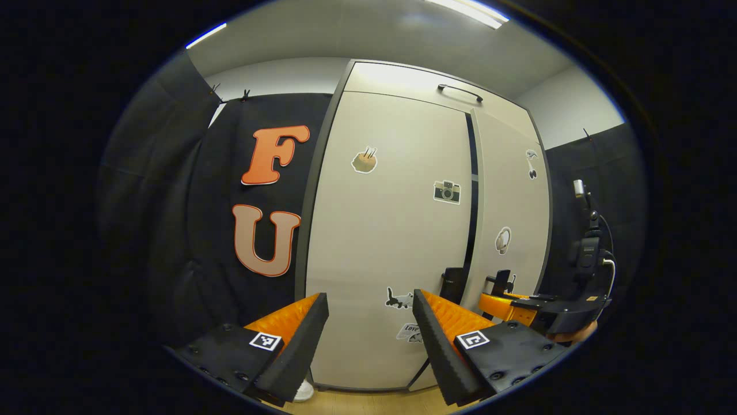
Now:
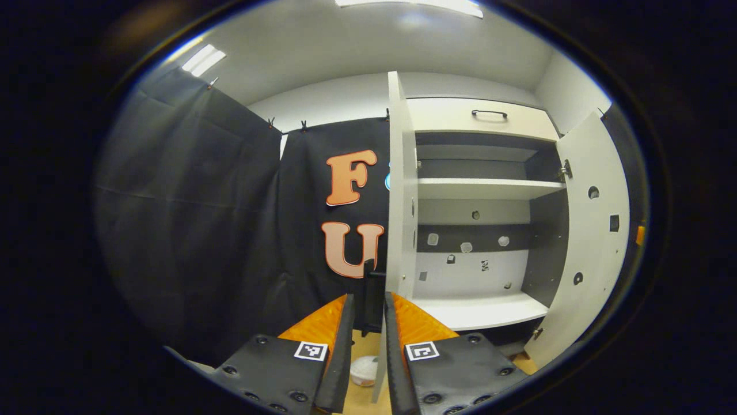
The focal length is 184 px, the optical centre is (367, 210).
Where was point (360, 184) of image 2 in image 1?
[283, 163]
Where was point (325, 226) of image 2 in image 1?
[236, 209]
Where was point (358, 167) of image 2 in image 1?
[286, 143]
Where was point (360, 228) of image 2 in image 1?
[274, 216]
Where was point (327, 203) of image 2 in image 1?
[241, 182]
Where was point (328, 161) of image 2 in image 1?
[255, 133]
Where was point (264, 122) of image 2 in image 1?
[207, 87]
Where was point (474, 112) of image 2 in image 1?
[442, 86]
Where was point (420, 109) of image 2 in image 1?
[372, 72]
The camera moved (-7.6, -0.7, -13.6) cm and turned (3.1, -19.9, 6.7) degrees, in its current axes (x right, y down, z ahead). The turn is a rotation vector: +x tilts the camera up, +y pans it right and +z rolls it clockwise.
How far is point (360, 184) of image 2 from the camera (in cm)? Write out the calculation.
Same point in image 1: (283, 163)
Lens distortion: too large to triangulate
Depth by eye ~ 84.8 cm
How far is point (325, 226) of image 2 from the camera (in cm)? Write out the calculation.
Same point in image 1: (236, 209)
Lens distortion: too large to triangulate
Depth by eye ~ 86.2 cm
